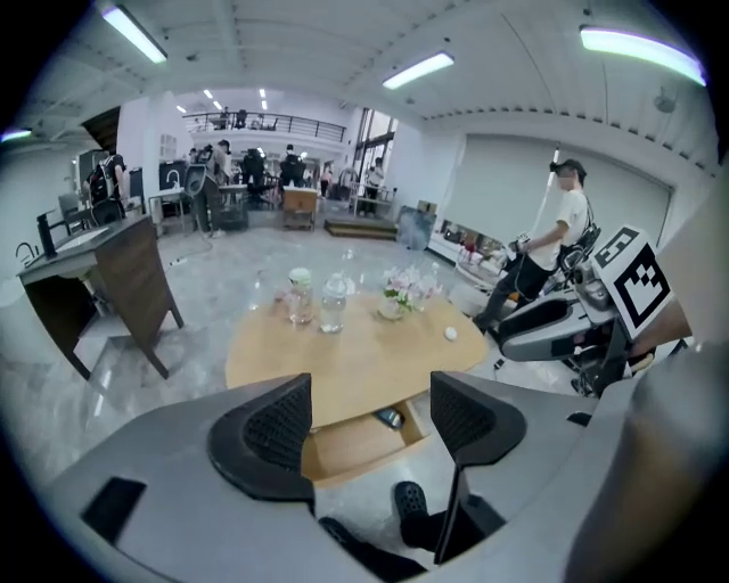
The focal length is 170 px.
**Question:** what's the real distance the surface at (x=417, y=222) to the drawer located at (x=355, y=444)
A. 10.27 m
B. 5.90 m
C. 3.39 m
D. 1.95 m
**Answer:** C. 3.39 m

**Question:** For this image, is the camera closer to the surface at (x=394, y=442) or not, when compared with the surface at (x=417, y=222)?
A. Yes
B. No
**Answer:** A. Yes

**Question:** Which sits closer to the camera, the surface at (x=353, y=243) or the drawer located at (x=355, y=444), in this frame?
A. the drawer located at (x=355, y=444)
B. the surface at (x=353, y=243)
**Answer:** A. the drawer located at (x=355, y=444)

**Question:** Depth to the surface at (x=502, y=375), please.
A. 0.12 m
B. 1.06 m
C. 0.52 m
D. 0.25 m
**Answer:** B. 1.06 m

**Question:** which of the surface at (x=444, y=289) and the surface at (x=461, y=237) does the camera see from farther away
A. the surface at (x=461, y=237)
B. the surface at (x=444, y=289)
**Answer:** A. the surface at (x=461, y=237)

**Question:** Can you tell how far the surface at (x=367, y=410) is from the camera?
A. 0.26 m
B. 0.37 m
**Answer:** B. 0.37 m

